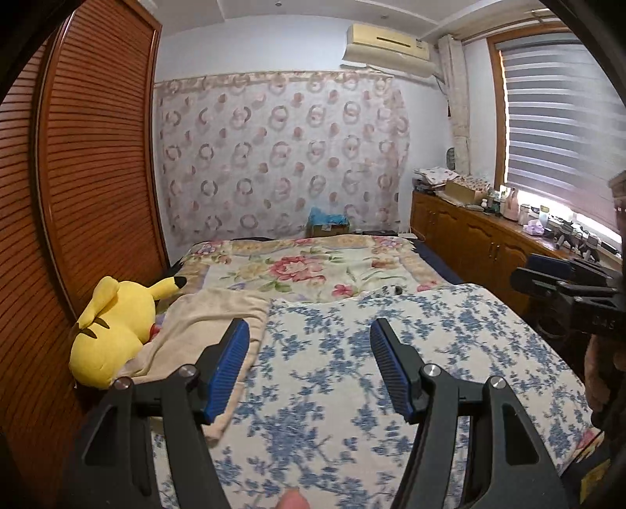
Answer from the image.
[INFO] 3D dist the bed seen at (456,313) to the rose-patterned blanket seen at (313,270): 2.6 feet.
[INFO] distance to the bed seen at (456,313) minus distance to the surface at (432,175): -4.7 feet.
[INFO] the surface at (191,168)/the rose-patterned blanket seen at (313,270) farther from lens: The surface at (191,168).
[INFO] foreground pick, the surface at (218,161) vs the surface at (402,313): The surface at (402,313).
